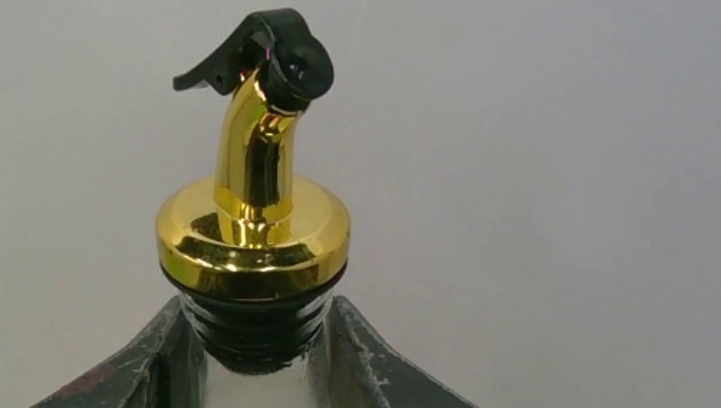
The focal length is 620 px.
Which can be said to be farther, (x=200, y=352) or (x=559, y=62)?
(x=559, y=62)

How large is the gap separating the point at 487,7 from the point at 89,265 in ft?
0.770

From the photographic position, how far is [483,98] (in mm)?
252

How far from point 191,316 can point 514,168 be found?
0.619ft

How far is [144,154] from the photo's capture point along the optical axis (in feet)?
0.917

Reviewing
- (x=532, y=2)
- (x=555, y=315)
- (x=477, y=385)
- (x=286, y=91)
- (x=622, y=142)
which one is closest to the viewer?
(x=286, y=91)

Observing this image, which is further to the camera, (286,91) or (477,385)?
(477,385)

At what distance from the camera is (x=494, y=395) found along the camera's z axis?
34.5 cm

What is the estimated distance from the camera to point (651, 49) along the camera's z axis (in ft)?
0.774

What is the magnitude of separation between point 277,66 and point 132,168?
219 mm

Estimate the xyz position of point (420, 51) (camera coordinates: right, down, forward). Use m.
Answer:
(0.022, -0.058, 0.243)

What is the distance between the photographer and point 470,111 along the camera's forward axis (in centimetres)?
25.6

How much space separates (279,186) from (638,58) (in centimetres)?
18.4

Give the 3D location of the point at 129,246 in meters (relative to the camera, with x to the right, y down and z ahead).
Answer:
(-0.120, 0.022, 0.311)

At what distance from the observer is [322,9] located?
238 millimetres

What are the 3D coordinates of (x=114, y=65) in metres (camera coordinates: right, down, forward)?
(-0.106, -0.060, 0.257)

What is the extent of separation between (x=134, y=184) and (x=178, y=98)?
0.178 feet

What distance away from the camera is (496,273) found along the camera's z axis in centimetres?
29.8

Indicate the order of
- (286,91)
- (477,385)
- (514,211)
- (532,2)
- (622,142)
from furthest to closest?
(477,385) → (514,211) → (622,142) → (532,2) → (286,91)

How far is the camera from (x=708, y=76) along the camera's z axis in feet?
0.785

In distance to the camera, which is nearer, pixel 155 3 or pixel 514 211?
pixel 155 3

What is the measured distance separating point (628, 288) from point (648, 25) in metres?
0.121

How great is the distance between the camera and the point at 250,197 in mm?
99
